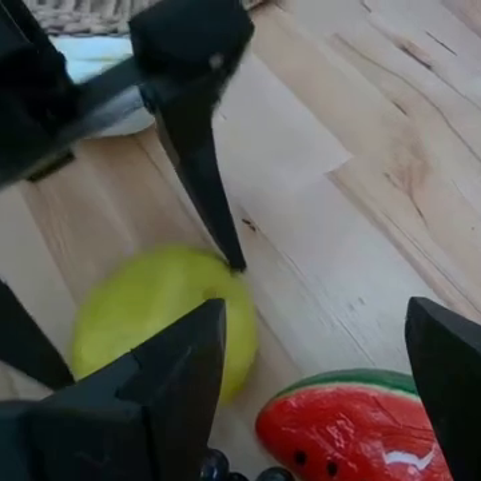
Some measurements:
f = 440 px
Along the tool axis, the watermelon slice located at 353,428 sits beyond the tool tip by 4 centimetres.
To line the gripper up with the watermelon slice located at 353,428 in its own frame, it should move 2 centimetres to the right and 7 centimetres down.
